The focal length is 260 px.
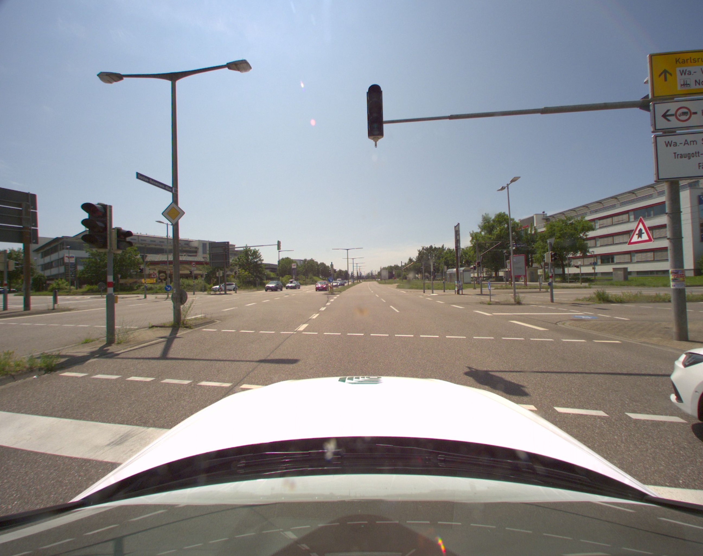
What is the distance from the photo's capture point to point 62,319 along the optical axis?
1133 cm

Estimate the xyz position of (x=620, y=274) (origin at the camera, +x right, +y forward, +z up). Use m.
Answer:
(32.67, 32.50, 0.23)

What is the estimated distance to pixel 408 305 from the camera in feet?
50.2

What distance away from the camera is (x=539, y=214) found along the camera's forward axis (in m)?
62.6

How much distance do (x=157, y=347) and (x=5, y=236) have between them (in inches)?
676

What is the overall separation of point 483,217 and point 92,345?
65.8 metres

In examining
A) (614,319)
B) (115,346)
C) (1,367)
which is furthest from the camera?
(614,319)

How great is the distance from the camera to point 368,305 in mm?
15934

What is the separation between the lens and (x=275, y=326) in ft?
29.4

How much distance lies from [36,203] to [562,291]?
38209 mm

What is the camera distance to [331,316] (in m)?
11.1

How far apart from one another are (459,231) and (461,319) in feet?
56.4

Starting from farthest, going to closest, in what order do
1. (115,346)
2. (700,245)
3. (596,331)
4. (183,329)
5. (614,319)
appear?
1. (700,245)
2. (614,319)
3. (183,329)
4. (596,331)
5. (115,346)

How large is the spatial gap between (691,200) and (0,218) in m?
66.6

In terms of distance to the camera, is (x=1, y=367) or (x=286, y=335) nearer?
(x=1, y=367)

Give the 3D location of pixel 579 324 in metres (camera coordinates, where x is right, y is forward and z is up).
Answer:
(7.18, 8.45, -1.51)

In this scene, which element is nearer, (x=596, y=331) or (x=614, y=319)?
(x=596, y=331)

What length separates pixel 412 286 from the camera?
44256mm

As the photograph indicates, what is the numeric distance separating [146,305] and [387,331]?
18.7 m

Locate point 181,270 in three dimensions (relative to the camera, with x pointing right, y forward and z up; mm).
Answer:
(-44882, 67341, 1554)

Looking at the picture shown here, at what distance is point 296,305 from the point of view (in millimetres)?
16923

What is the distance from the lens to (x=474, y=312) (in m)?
11.7

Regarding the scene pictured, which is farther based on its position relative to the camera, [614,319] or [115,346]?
[614,319]
